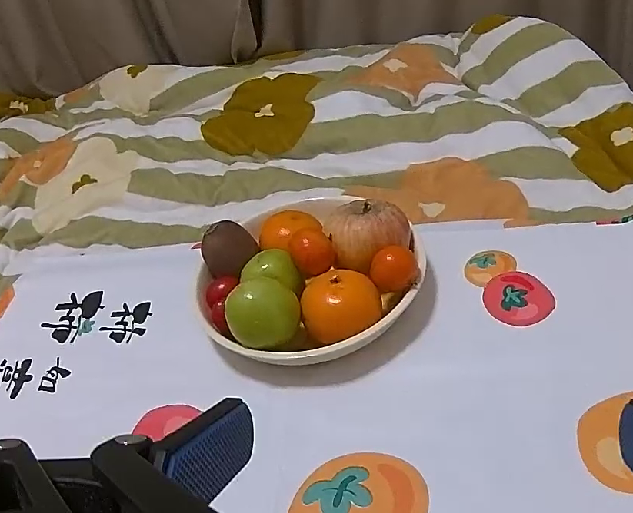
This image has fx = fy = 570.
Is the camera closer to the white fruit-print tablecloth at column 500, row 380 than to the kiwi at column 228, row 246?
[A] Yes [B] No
A
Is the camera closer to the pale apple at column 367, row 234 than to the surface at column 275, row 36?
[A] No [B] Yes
B
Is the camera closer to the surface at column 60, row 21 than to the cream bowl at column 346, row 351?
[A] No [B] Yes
A
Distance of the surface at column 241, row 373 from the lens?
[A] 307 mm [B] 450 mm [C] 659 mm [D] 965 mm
B
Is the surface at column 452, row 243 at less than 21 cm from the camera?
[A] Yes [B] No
B
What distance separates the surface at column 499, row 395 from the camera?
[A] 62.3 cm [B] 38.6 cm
B
